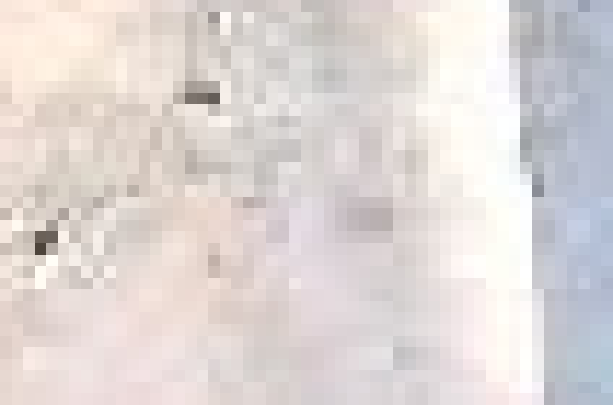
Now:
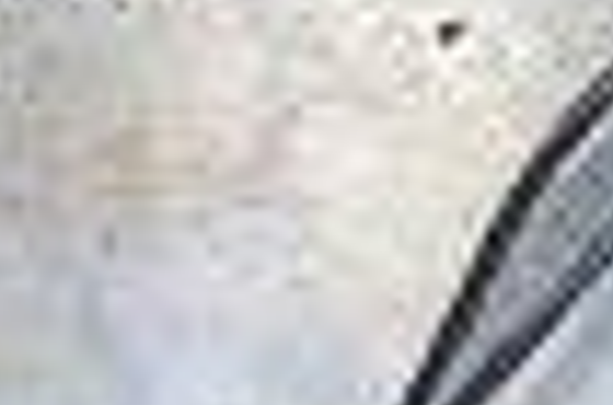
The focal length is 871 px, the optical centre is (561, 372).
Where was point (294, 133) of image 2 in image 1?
out of view
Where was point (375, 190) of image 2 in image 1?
out of view
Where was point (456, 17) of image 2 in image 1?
out of view
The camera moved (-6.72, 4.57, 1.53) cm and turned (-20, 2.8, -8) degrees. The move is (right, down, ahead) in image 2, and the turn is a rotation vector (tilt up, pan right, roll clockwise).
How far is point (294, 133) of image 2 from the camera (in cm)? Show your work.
In image 1: out of view, so can't triangulate
Depth by eye: about 15.1 cm
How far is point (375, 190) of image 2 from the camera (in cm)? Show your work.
In image 1: out of view, so can't triangulate
Depth by eye: about 16.4 cm
